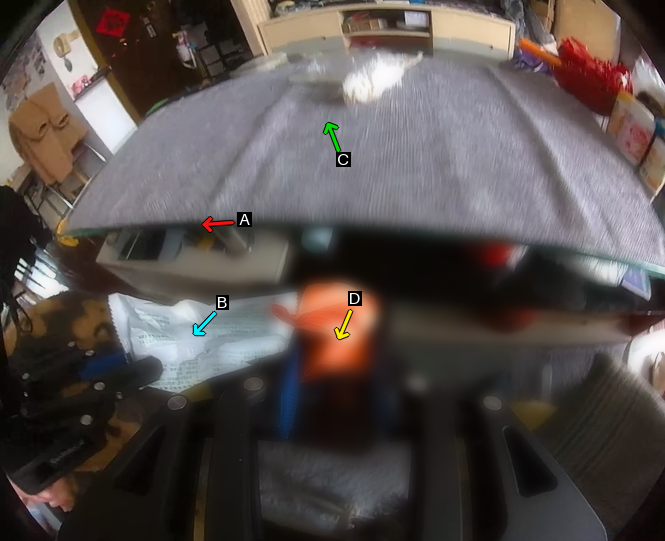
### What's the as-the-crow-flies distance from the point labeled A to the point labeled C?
Approx. 15.2 centimetres.

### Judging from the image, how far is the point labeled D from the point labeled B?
Approx. 10.0 centimetres.

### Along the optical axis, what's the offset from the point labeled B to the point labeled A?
Approx. 5.1 centimetres.

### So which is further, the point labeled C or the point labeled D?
The point labeled C.

